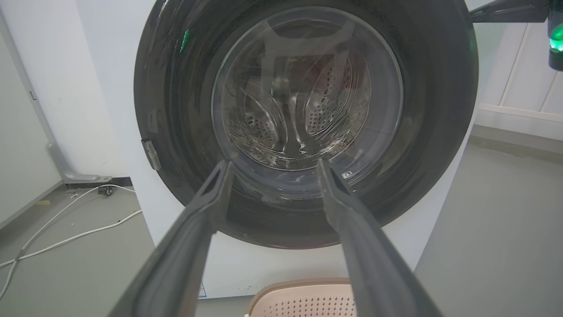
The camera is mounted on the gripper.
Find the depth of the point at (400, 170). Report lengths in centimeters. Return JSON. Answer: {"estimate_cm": 37.4}
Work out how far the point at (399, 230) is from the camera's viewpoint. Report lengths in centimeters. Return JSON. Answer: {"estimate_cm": 47.6}
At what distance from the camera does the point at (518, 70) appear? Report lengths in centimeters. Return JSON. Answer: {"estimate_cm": 118.4}
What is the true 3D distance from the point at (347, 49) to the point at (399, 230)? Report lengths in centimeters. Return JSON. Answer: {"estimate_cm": 39.7}
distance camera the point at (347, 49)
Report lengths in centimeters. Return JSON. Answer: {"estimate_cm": 32.9}
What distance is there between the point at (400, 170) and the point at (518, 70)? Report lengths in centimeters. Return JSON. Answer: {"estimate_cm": 152.1}
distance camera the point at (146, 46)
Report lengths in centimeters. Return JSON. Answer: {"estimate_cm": 26.3}
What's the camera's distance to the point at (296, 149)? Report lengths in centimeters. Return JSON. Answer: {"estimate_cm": 42.2}
